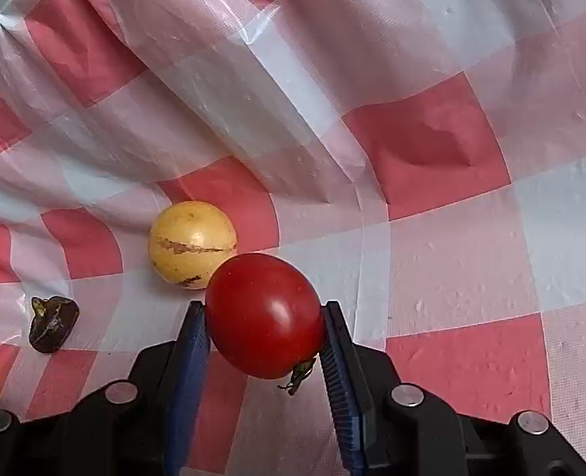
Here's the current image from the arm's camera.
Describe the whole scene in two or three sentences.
A black gripper reaches in from the bottom, with a red tomato between its fingertips. A round yellow fruit sits just behind the tomato, and a small dark fruit lies off to the left. They are all on a wrinkled cloth with a red and white check pattern.

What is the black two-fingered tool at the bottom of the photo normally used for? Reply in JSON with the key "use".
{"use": "grasping and holding objects"}

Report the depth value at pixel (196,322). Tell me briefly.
Close to 10.8 cm.

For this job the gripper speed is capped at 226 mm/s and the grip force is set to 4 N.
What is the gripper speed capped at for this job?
The gripper speed is capped at 226 mm/s.

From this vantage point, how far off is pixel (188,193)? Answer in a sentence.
That's 21.1 cm.

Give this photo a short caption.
Red tomato at a black gripper

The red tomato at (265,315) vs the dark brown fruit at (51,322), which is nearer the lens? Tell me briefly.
The red tomato.

